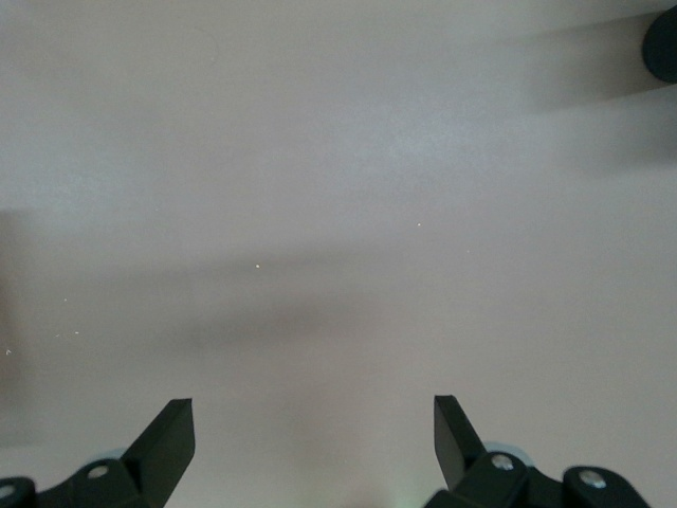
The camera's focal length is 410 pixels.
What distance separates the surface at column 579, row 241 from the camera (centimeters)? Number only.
59.1

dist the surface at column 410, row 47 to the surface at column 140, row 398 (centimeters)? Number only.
67.9

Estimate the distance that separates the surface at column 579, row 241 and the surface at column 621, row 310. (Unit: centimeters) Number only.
12.6

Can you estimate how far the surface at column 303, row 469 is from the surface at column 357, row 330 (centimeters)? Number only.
25.7

